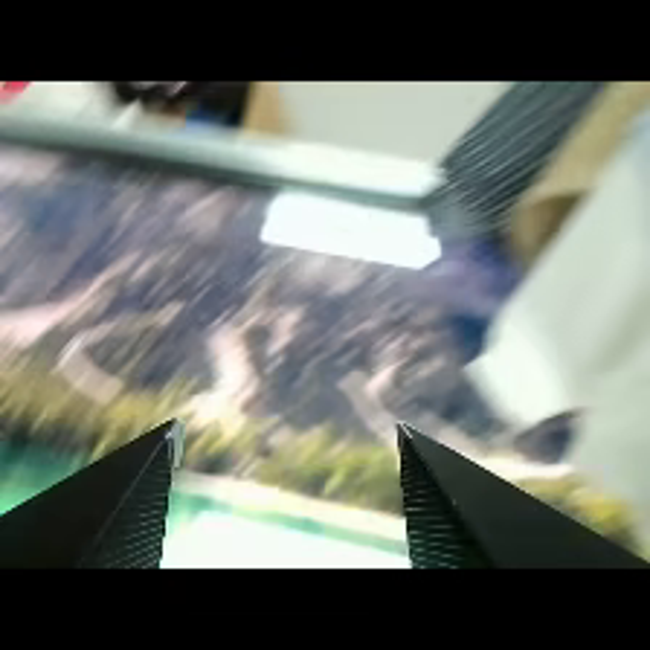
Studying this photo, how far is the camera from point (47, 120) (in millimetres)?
853

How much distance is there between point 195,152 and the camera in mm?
858

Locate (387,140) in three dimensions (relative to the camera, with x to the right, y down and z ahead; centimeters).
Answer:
(15.5, -32.2, 97.3)

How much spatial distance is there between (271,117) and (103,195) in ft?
1.03

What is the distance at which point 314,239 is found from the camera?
81.1cm

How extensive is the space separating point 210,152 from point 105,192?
0.14m

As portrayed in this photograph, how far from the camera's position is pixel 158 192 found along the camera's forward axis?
0.83 meters

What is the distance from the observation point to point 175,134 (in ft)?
2.83

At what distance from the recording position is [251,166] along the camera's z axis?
86.0cm

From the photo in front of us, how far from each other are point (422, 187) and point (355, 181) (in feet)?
0.29

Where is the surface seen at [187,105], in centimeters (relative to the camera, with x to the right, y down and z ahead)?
(-13.6, -36.9, 96.1)

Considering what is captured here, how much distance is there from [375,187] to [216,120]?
0.860 feet

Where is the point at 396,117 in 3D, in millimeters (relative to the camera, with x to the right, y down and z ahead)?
(167, -355, 970)

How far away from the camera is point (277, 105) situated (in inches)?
39.17

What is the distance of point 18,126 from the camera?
2.794ft

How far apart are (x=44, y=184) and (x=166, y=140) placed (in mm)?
163

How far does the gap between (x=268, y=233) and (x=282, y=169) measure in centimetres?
10.7

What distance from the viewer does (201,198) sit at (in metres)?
0.83
